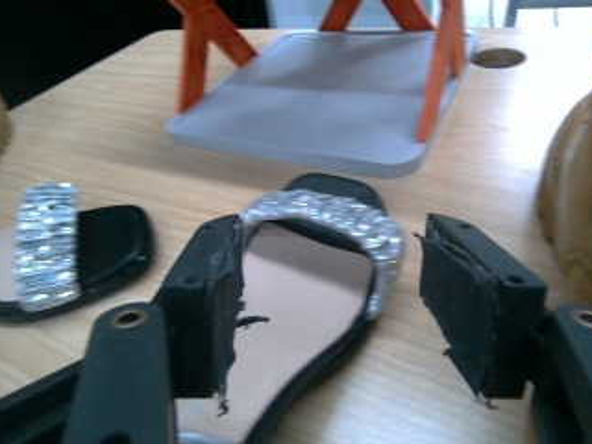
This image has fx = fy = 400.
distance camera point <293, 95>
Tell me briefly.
Around 38.7cm.
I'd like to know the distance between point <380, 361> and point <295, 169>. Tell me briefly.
16.9cm
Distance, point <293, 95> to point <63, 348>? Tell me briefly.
Somewhere around 28.3cm.
